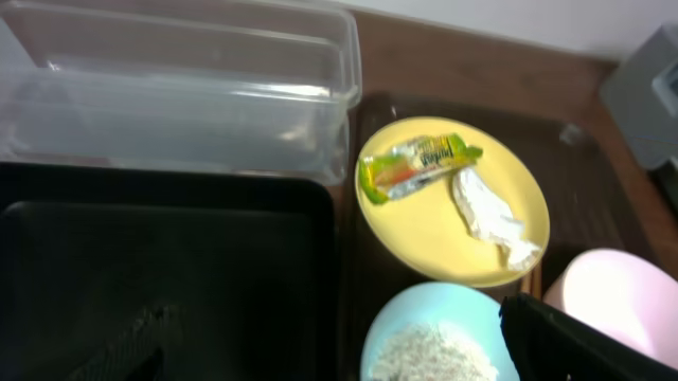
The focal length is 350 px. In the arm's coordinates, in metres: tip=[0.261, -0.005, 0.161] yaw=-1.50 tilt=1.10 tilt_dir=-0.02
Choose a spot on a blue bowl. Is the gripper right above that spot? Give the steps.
Blue bowl: at (434, 339)
Going straight down, the gripper lands: below the picture
Error right in the picture ≈ 0.100 m
Error up in the picture ≈ 0.034 m
Picture right, in the arm's axes = (cos(yaw), sin(yaw)) = (cos(-1.50), sin(-1.50)) = (0.071, -0.997)
Picture up, in the arm's axes = (-sin(yaw), cos(yaw)) = (0.997, 0.071)
Move = error right · picture right + error up · picture up = 0.100 · (0.071, -0.997) + 0.034 · (0.997, 0.071) = (0.041, -0.097) m
Goal = tip + move = (0.261, -0.005) + (0.041, -0.097) = (0.302, -0.102) m
Distance to move = √(0.041² + (-0.097)²) = 0.105 m
Lined up (within 0.02 m)? 0.105 ≥ 0.02, so no
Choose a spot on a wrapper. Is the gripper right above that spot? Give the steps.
Wrapper: at (417, 164)
Going straight down, the gripper lands: below the picture
Error right in the picture ≈ 0.101 m
Error up in the picture ≈ 0.192 m
Picture right, in the arm's axes = (cos(yaw), sin(yaw)) = (cos(-1.50), sin(-1.50)) = (0.071, -0.997)
Picture up, in the arm's axes = (-sin(yaw), cos(yaw)) = (0.997, 0.071)
Move = error right · picture right + error up · picture up = 0.101 · (0.071, -0.997) + 0.192 · (0.997, 0.071) = (0.199, -0.087) m
Goal = tip + move = (0.261, -0.005) + (0.199, -0.087) = (0.460, -0.092) m
Distance to move = √(0.199² + (-0.087)²) = 0.217 m
Lined up (within 0.02 m)? 0.217 ≥ 0.02, so no
